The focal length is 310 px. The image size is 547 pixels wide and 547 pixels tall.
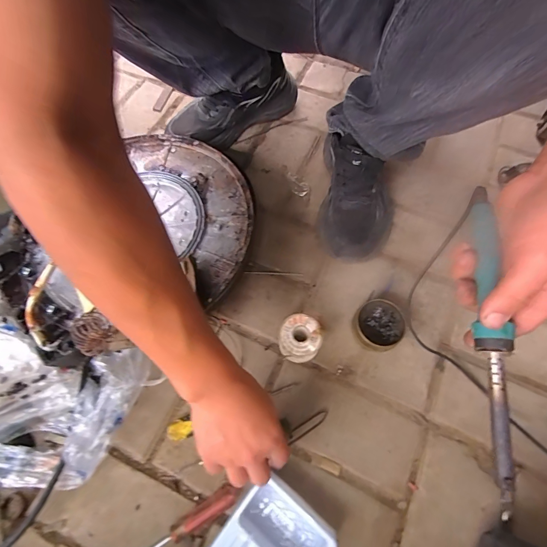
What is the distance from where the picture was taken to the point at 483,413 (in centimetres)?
39.1

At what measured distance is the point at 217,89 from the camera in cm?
46.7

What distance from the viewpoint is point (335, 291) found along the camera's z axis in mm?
464

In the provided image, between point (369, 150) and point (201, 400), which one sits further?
point (369, 150)

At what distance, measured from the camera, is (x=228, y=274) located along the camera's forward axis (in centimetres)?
40.3

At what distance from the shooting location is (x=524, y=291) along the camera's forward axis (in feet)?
0.698

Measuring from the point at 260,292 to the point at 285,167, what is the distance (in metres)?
0.240

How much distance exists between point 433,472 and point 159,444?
0.333 m

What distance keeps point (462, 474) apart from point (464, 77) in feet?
1.354

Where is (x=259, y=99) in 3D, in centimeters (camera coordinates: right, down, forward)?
(-2.5, -30.1, 54.0)

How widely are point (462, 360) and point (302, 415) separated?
228 mm

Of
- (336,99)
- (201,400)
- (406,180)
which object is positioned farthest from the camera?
(336,99)

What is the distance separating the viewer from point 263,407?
0.990ft

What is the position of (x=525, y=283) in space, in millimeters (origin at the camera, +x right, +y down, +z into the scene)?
(171, 7, 211)

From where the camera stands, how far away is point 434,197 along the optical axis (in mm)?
533

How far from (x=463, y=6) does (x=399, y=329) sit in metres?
0.333

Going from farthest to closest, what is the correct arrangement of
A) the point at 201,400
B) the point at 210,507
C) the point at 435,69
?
the point at 210,507
the point at 201,400
the point at 435,69

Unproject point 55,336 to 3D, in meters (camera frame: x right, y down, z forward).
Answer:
(-0.275, 0.079, 0.394)

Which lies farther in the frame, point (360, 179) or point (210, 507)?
point (360, 179)

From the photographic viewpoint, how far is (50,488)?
0.354 meters

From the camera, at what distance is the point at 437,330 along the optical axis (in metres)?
0.440

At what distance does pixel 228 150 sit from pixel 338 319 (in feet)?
1.218

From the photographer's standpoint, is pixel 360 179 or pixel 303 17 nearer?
pixel 303 17
